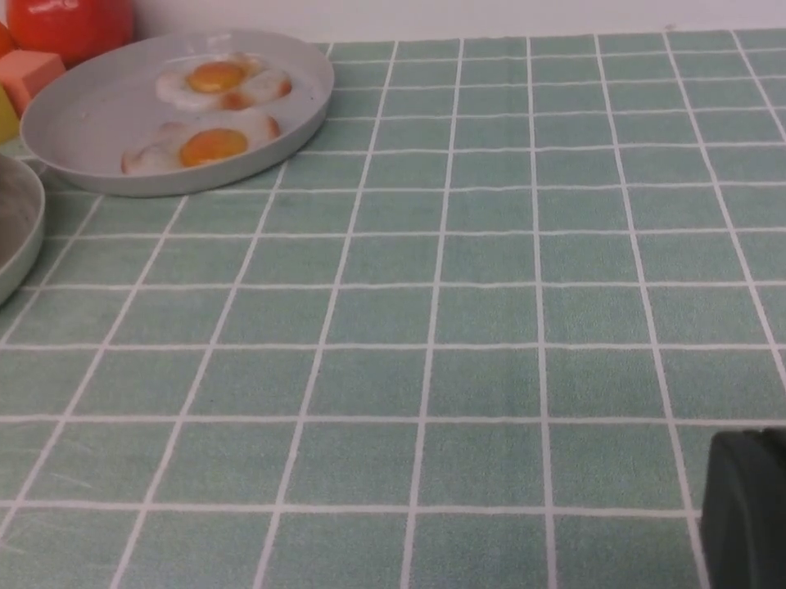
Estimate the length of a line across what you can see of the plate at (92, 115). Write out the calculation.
Physical size ≈ 17.9 cm
Edges: (22, 140), (332, 88)
Size in the image = √((332 − 22)² + (140 − 88)²) = 314 px
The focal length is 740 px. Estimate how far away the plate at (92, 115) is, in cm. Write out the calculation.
Depth = focal length × physical size / size in the image = 740 × 17.9 / 314 = 42.2 cm
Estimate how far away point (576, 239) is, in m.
0.364
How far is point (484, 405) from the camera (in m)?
0.291
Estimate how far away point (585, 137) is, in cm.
43.3
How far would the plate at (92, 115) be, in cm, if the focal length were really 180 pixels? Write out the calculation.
Depth = focal length × physical size / size in the image = 180 × 17.9 / 314 = 10.3 cm
